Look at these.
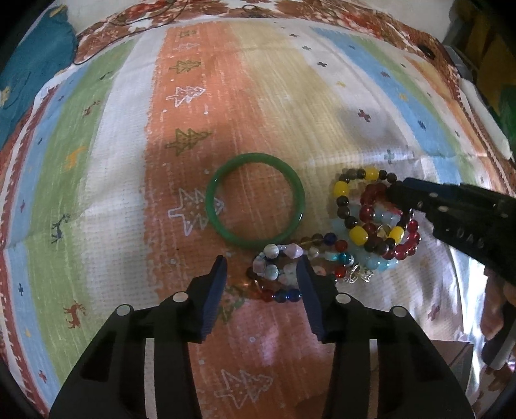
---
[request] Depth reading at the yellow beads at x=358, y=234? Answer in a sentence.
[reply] The distance from the camera to the yellow beads at x=358, y=234 comes out to 0.129 m.
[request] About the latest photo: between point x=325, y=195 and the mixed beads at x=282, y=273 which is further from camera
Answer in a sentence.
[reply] Depth comparison of point x=325, y=195 and the mixed beads at x=282, y=273: the farther is point x=325, y=195.
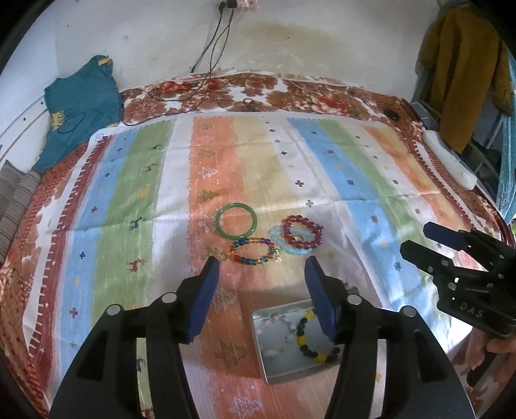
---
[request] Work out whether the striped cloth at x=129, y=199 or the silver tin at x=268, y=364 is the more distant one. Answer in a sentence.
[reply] For the striped cloth at x=129, y=199 versus the silver tin at x=268, y=364, the deeper object is the striped cloth.
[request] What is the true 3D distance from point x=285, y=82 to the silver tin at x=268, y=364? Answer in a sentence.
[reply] Taking depth into account, point x=285, y=82 and the silver tin at x=268, y=364 are 0.969 m apart.
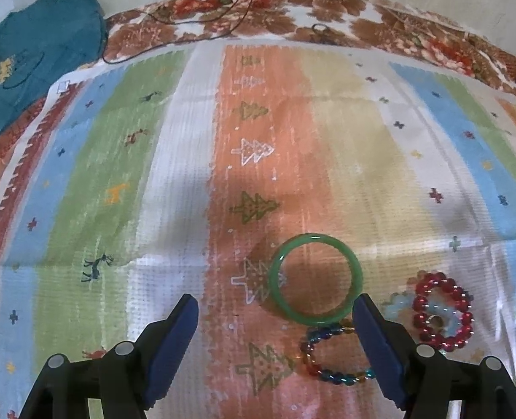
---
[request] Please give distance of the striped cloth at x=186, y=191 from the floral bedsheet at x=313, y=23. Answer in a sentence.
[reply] The segment joining the striped cloth at x=186, y=191 and the floral bedsheet at x=313, y=23 has a length of 0.516 m.
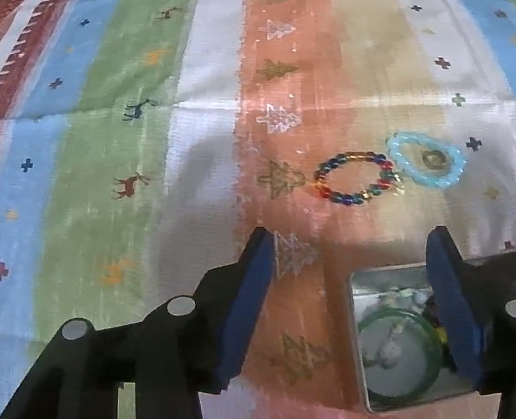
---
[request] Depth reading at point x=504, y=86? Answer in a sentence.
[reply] Point x=504, y=86 has a depth from the camera of 0.350 m.
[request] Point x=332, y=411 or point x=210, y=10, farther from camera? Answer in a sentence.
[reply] Seen from the camera, of point x=332, y=411 and point x=210, y=10 the further one is point x=210, y=10.
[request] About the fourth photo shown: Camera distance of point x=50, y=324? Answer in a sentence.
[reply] Along the camera's viewing axis, point x=50, y=324 is 0.273 m out.
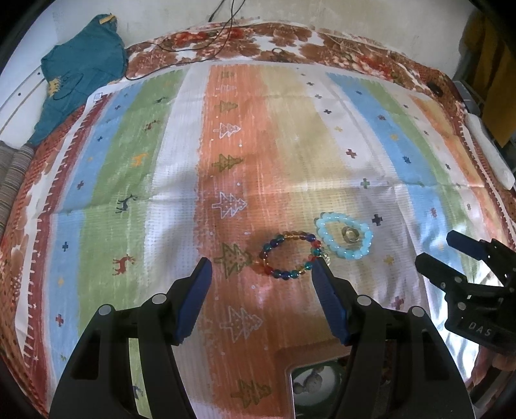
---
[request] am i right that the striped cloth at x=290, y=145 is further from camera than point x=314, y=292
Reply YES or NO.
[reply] YES
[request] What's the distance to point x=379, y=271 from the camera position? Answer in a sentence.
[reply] From the lens, point x=379, y=271 is about 0.206 m away.
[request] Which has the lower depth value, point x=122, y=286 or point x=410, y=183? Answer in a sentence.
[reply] Of point x=122, y=286 and point x=410, y=183, the one in front from the camera's view is point x=122, y=286.
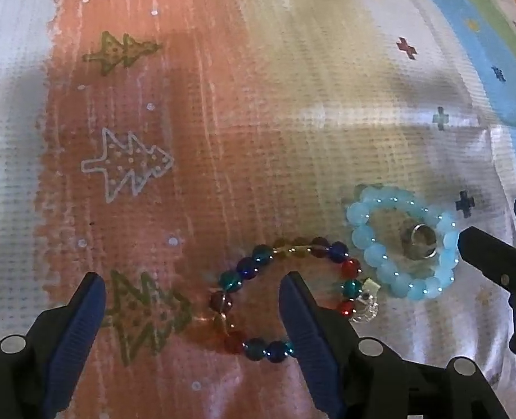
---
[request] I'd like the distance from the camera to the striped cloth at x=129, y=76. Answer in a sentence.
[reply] Along the camera's viewing axis, the striped cloth at x=129, y=76 is 0.155 m out.
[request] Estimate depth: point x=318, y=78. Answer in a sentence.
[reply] From the lens, point x=318, y=78 is about 0.184 m away.
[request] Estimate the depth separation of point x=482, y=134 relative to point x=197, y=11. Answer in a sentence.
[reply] Measured from the camera, point x=482, y=134 sits behind point x=197, y=11 by 0.034 m.
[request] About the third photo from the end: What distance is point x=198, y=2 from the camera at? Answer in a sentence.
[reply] The distance from the camera to point x=198, y=2 comes out to 0.435 m.
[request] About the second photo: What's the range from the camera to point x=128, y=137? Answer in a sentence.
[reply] The distance between the lens and point x=128, y=137 is 0.491 m.
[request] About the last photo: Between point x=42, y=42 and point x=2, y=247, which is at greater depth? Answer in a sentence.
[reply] When point x=42, y=42 and point x=2, y=247 are compared by camera distance, the farther is point x=42, y=42.
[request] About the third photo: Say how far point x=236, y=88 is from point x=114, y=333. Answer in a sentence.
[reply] From point x=236, y=88 to point x=114, y=333 it is 0.315 m.
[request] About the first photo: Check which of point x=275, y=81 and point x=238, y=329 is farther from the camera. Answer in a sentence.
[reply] Depth comparison of point x=275, y=81 and point x=238, y=329: the farther is point x=275, y=81.
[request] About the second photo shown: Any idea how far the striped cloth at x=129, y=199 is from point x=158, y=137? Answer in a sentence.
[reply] The striped cloth at x=129, y=199 and point x=158, y=137 are 0.232 m apart.
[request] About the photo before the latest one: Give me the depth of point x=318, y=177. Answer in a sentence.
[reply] The distance from the camera to point x=318, y=177 comes out to 0.260 m.
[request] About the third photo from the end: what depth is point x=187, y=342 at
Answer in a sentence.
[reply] Point x=187, y=342 has a depth from the camera of 0.081 m.
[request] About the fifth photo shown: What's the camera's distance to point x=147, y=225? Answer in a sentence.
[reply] Looking through the camera, point x=147, y=225 is about 0.213 m away.
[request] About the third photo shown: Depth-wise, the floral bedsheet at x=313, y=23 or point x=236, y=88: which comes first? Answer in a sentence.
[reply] Weighing the floral bedsheet at x=313, y=23 against point x=236, y=88 for camera distance, the nearer is point x=236, y=88.
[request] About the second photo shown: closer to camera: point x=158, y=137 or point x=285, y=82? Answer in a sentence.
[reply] When point x=158, y=137 and point x=285, y=82 are compared by distance to the camera, the closer is point x=158, y=137.
